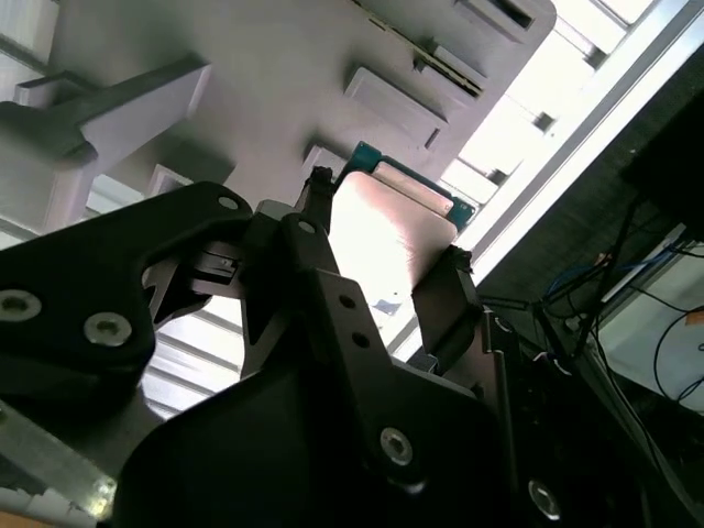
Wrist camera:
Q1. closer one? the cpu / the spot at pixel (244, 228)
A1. The spot at pixel (244, 228) is closer to the camera.

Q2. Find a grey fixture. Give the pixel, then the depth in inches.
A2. (276, 77), 9.2 inches

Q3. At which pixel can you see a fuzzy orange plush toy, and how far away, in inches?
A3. I don't see a fuzzy orange plush toy.

